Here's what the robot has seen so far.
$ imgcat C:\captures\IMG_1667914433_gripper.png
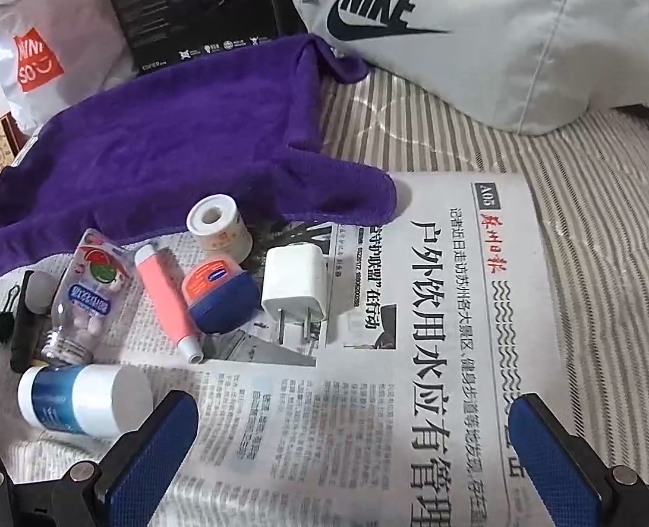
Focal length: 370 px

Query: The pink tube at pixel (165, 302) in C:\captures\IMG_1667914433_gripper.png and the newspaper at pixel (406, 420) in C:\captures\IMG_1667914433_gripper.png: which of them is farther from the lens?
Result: pink tube
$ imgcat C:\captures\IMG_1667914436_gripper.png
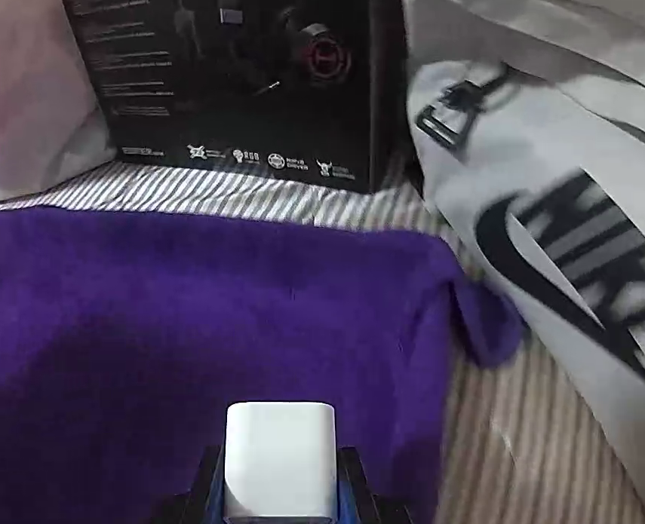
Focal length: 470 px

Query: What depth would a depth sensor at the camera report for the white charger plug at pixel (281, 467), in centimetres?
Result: 9.5
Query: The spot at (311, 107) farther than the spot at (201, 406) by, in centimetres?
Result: 7.2
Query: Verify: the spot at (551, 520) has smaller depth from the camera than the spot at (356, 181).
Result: Yes
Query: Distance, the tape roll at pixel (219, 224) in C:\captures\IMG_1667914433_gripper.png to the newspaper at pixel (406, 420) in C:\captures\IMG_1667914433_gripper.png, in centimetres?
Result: 12.9
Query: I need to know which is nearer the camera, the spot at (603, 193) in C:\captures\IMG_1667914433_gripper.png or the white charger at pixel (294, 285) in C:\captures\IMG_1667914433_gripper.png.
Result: white charger at pixel (294, 285) in C:\captures\IMG_1667914433_gripper.png
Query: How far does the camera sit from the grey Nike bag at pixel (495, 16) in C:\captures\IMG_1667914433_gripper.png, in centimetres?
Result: 17.4
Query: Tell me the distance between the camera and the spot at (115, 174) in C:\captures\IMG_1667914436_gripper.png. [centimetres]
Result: 35.2
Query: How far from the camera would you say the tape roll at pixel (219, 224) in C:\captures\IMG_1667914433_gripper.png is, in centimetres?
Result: 18.1
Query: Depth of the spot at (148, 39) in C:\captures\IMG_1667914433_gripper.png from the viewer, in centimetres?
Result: 37.1
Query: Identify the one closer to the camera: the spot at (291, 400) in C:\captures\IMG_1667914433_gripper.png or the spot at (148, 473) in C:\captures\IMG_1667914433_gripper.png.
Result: spot at (148, 473) in C:\captures\IMG_1667914433_gripper.png
